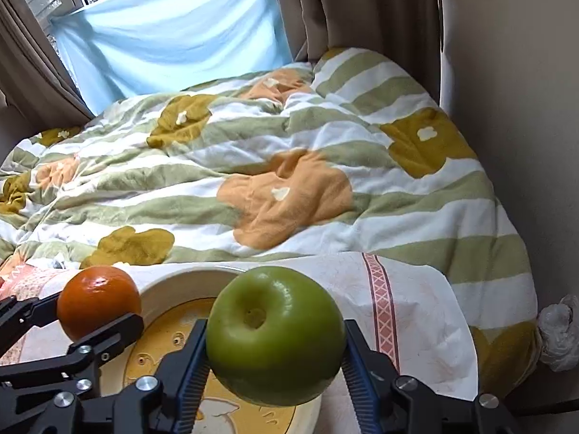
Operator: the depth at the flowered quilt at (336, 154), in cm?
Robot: It's about 58.1 cm away.
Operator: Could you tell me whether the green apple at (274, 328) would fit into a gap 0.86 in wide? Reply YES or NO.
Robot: NO
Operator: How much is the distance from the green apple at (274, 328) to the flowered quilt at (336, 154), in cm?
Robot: Best guess: 56.2 cm.
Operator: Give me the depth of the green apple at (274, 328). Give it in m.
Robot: Around 0.085 m.
